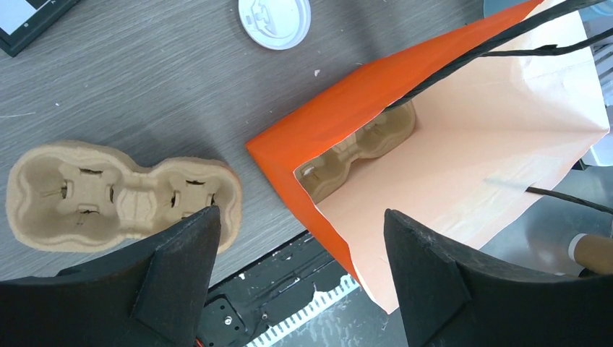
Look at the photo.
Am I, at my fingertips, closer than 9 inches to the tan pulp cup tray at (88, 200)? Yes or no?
No.

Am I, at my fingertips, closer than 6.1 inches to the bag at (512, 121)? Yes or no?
No.

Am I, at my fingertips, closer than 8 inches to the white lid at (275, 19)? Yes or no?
No.

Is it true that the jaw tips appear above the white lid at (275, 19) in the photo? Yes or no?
No.

